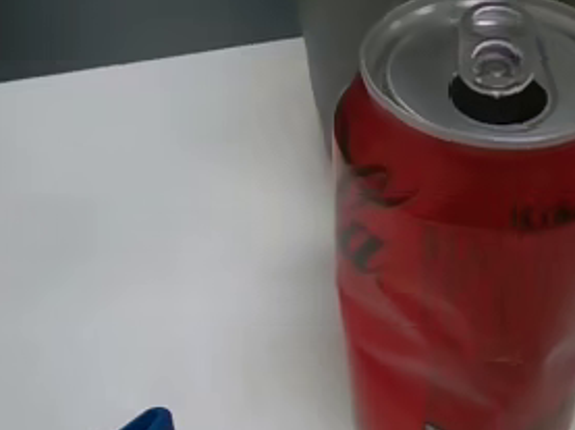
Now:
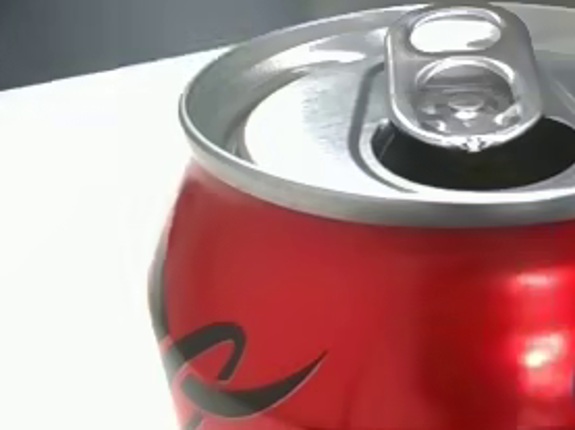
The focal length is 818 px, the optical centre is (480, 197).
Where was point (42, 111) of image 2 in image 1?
[52, 100]
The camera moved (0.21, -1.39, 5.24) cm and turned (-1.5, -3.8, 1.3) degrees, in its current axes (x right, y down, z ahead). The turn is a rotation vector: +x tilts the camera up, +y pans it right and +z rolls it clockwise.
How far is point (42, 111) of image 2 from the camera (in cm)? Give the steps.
Match in image 1: (52, 100)
Lens distortion: small
Without the rotation = (52, 100) rotated by (1.5, 3.8, -1.3) degrees = (115, 90)
Parallax in x = 115 - 42 = 73 px
Pixels from centre = 115 - 480 = -365 px
Depth = (focal length · move right - pixels from centre · move ahead) / parallax = (818 · 0.21 - (-365) · 5.24) / 73 = (171.78 - (-1912.6)) / 73 = 2084.38 / 73 = 28.6 cm
